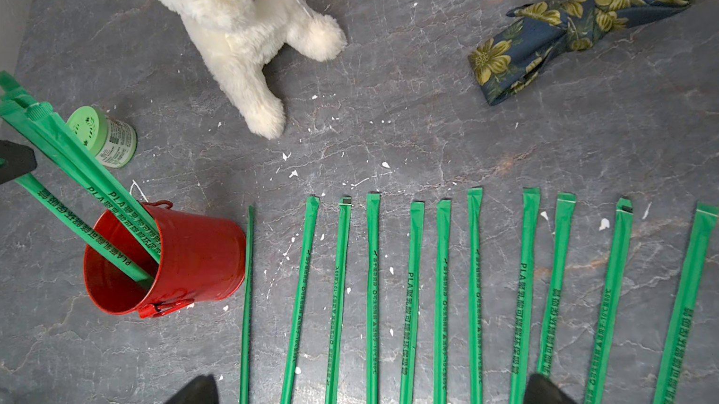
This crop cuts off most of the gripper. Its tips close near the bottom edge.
What lateral offset do the fingertips have to make up to be aligned with the red storage container at (203, 259)?
173 millimeters left

Determine the axial distance between the fingertips and the red storage container at (203, 259).
about 200 millimeters

